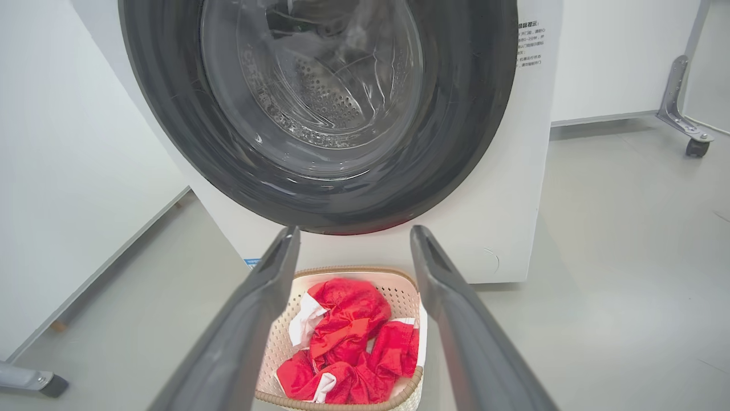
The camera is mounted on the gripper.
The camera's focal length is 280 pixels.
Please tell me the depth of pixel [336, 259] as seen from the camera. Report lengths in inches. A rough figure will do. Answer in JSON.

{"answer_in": 24}

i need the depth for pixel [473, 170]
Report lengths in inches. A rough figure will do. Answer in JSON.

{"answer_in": 17}

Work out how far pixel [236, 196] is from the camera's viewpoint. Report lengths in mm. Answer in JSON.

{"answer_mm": 504}

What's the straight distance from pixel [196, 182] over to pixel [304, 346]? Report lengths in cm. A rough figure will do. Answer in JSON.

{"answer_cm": 37}

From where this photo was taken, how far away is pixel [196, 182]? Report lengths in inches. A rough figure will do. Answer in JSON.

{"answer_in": 21}

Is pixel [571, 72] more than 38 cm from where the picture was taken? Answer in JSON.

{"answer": true}

